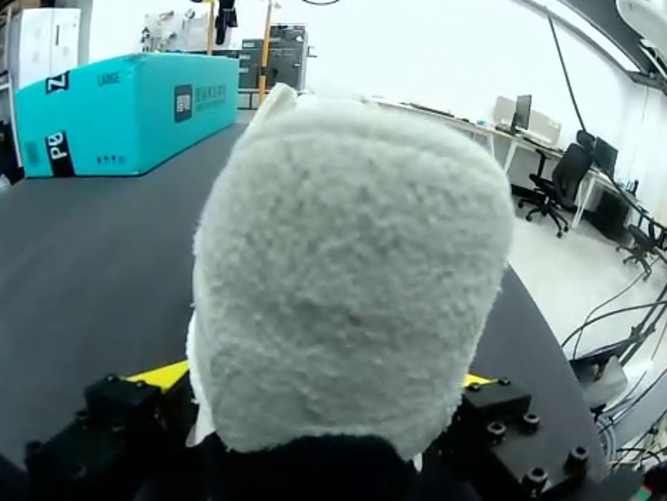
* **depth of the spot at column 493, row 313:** 7.3 in
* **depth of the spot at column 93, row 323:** 4.9 in
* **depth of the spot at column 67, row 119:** 9.9 in
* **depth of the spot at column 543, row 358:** 6.0 in
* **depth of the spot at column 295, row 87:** 97.1 in
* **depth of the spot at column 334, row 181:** 1.7 in
